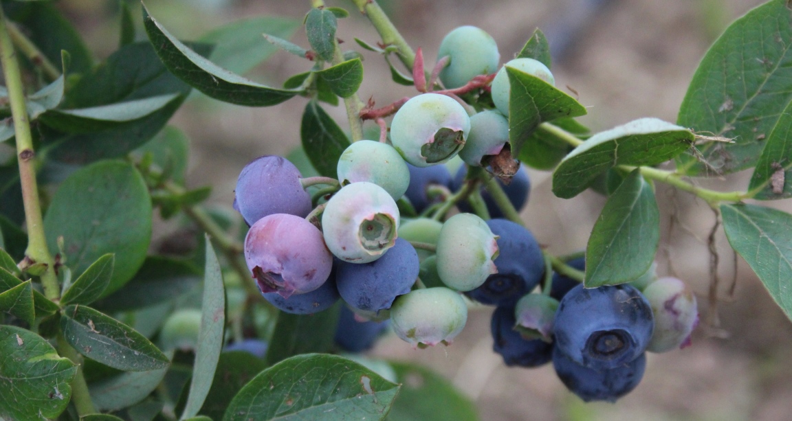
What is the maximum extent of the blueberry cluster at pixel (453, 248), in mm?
Maybe 74 mm.
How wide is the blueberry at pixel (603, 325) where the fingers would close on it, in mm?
I'd put it at 17 mm.
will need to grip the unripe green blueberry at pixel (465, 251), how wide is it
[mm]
Somewhere near 12 mm.
